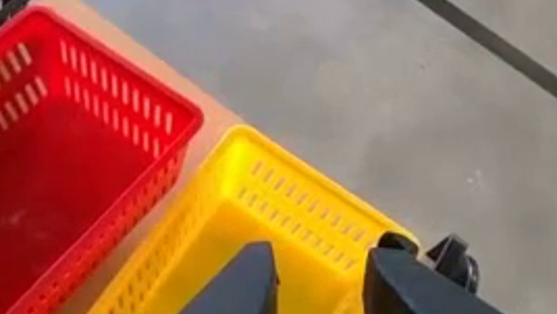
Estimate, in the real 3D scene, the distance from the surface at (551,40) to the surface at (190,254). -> 1880 mm
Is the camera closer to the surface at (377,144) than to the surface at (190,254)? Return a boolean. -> false
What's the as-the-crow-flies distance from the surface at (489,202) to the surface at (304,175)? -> 1412 mm
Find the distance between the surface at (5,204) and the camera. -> 387 mm
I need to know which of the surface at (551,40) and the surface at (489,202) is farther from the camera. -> the surface at (551,40)
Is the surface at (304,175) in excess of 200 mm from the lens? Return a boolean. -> true
